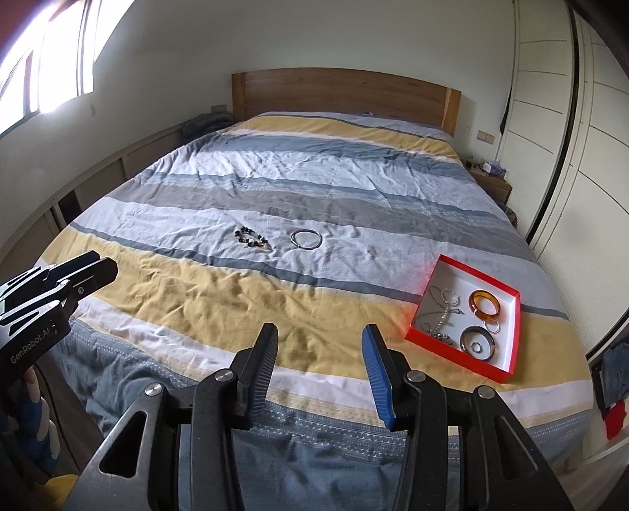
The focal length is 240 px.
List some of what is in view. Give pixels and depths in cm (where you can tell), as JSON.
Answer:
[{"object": "amber bangle", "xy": [486, 303]}, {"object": "dark beaded bracelet", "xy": [252, 238]}, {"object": "thin silver bangle", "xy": [306, 239]}, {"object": "red box", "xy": [507, 358], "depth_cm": 31.0}, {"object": "striped bed cover", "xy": [275, 189], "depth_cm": 72.8}, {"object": "dark round bangle", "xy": [477, 342]}]

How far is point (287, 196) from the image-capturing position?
68.8 centimetres

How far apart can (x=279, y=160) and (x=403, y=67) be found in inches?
54.13

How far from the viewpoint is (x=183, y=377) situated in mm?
271

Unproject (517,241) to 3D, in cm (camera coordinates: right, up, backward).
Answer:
(64.1, 8.5, -59.1)

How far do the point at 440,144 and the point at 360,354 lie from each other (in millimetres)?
1506

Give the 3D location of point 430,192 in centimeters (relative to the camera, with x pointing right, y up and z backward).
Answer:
(41.1, 28.2, -80.4)

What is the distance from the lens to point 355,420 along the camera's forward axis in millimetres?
250

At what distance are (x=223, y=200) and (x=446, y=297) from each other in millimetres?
643

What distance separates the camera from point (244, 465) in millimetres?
203

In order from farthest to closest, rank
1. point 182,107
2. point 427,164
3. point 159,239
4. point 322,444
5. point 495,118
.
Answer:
point 182,107, point 495,118, point 427,164, point 159,239, point 322,444

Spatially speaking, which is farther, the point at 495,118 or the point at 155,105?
the point at 495,118

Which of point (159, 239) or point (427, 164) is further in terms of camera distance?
point (427, 164)

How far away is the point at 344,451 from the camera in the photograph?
0.23 m

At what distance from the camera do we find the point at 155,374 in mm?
256

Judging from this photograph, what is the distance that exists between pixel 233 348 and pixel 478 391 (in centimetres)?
33.5

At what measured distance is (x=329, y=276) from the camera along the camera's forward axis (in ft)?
1.50

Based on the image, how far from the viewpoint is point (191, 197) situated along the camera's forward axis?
27.05 inches
